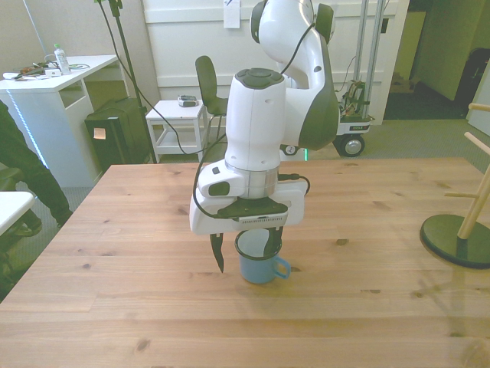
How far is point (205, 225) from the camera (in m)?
0.495
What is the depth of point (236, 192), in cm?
45.6
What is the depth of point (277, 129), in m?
0.423
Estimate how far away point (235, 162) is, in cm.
44.4
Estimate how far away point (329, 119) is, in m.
0.471
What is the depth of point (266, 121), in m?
0.408
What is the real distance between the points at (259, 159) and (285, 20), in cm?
31.9
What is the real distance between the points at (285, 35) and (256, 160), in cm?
29.8
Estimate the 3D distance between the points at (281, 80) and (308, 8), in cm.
32.2
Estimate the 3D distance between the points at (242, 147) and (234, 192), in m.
0.071
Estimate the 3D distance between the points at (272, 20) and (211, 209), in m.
0.390
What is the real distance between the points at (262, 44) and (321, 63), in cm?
15.5
